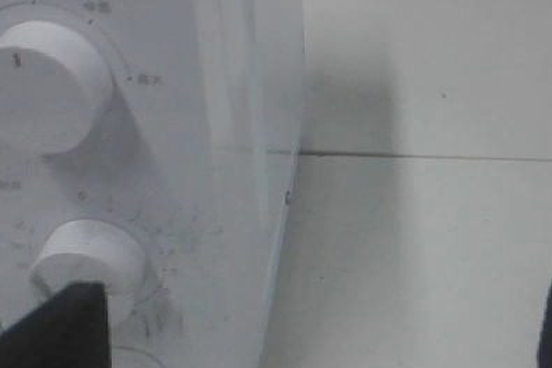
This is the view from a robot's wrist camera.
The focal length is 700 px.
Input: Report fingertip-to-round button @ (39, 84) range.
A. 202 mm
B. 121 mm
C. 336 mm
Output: B
